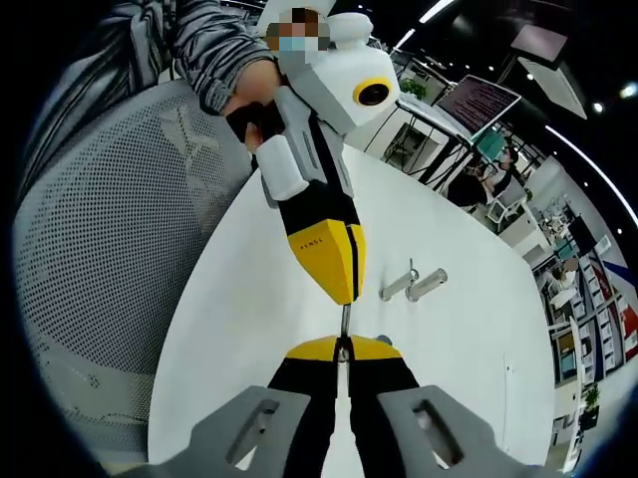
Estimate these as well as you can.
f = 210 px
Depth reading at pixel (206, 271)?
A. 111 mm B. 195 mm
B

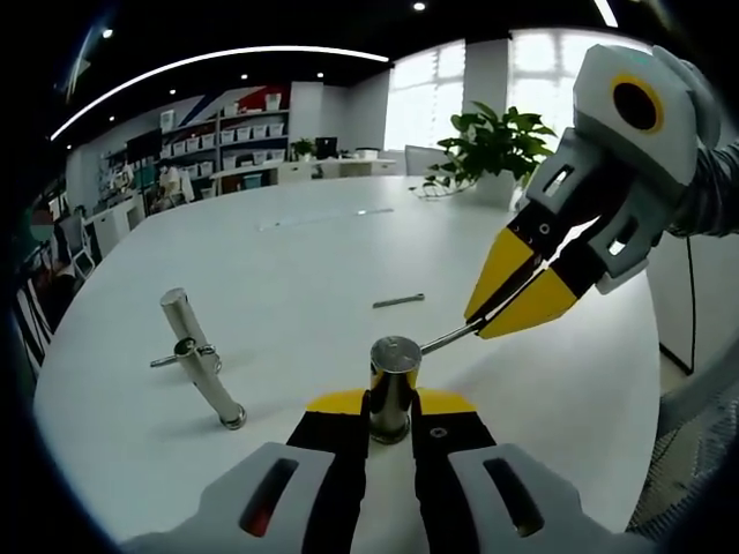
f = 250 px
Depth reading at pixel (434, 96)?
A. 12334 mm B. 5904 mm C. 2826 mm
C

